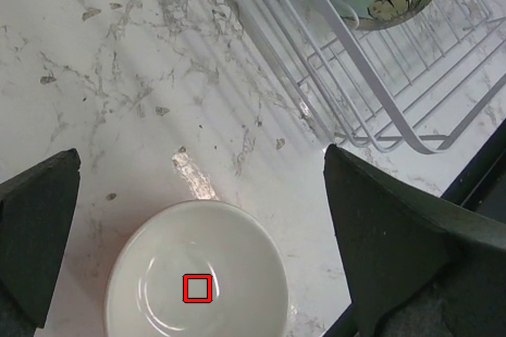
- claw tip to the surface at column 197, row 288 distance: 19.1 cm
